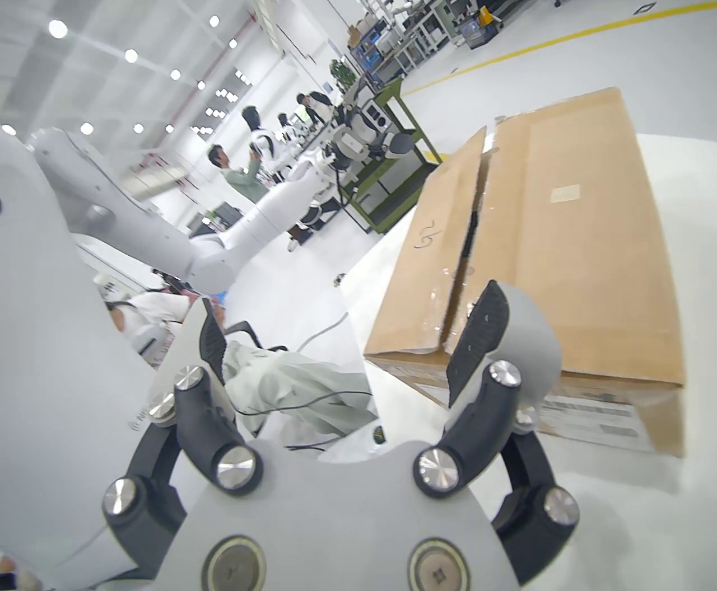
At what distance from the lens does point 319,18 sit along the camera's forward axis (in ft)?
15.593

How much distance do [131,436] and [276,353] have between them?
0.731 meters

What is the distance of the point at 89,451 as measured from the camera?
0.687 ft

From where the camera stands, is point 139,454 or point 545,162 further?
point 545,162

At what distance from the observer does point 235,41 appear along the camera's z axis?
546.8 cm

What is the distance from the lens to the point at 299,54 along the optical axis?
552.0 cm

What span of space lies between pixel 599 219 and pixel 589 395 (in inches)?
4.93

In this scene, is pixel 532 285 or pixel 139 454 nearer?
pixel 139 454

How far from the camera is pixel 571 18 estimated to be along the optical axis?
2140 millimetres

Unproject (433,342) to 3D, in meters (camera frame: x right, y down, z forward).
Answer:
(0.067, 0.047, 0.223)

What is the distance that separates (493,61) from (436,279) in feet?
12.646

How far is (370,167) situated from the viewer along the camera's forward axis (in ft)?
6.074

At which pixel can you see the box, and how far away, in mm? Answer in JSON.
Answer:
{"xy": [561, 240], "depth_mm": 197}

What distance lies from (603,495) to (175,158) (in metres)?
7.670

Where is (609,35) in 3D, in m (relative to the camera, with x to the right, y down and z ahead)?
(1.858, -1.813, 1.624)

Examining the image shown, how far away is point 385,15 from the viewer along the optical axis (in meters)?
4.468

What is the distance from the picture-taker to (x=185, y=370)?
8.0cm

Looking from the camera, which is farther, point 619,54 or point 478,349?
point 619,54
